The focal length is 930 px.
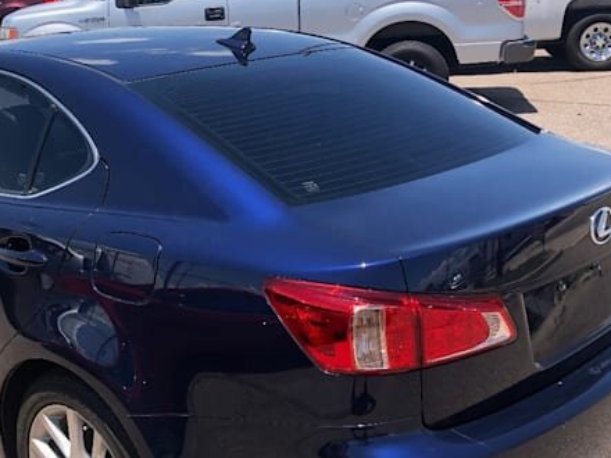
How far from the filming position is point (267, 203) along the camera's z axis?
2443 millimetres

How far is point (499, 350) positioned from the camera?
232 centimetres

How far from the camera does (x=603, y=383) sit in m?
2.60

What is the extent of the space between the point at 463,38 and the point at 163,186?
8.70 metres

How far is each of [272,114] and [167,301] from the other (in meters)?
0.85

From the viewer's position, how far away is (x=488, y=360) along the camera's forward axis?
230 centimetres

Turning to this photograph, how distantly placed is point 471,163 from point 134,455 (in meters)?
1.34

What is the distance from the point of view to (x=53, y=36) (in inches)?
145

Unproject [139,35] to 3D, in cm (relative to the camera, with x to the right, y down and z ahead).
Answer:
(-65, -76, 364)

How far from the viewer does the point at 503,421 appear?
7.67 ft

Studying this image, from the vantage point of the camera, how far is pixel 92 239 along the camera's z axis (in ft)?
8.39

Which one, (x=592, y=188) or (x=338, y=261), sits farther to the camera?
(x=592, y=188)

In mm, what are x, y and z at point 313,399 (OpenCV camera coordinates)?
(17, 398, 2182)

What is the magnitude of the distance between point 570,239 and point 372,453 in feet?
2.62

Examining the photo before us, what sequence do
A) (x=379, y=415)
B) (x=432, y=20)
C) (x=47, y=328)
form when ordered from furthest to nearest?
(x=432, y=20) → (x=47, y=328) → (x=379, y=415)

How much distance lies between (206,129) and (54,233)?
54 cm

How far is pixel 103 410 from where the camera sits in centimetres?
252

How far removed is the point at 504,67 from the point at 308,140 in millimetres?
12473

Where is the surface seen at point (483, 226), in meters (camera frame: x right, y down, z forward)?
(0.44, 0.00, 2.36)

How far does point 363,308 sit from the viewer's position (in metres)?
2.15

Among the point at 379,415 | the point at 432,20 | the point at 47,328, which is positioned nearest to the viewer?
the point at 379,415

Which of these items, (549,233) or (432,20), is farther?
(432,20)

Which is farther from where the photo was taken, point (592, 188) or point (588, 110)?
point (588, 110)
